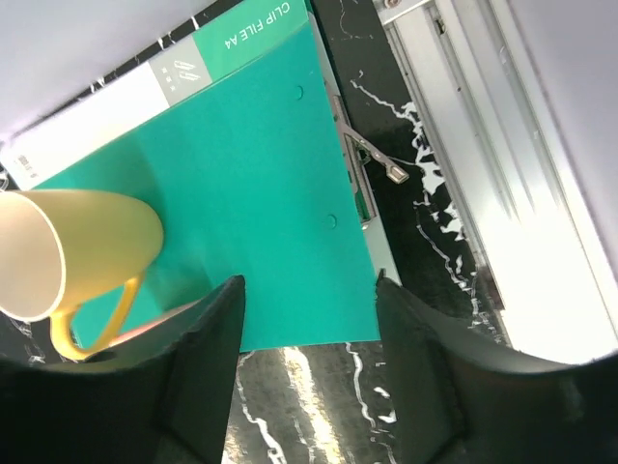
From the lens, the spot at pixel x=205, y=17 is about 28.1 centimetres away.
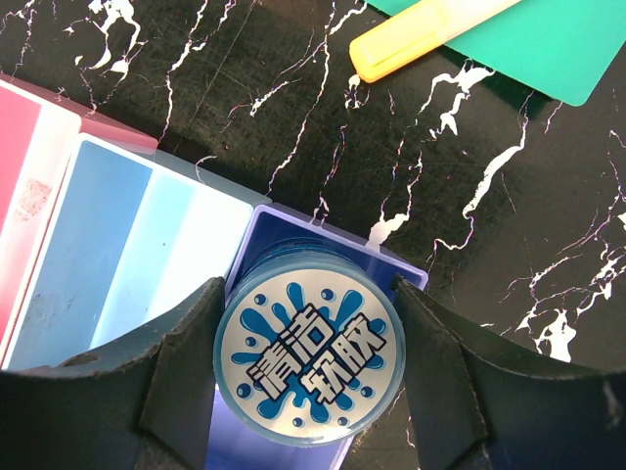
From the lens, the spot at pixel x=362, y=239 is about 21.9 centimetres away.
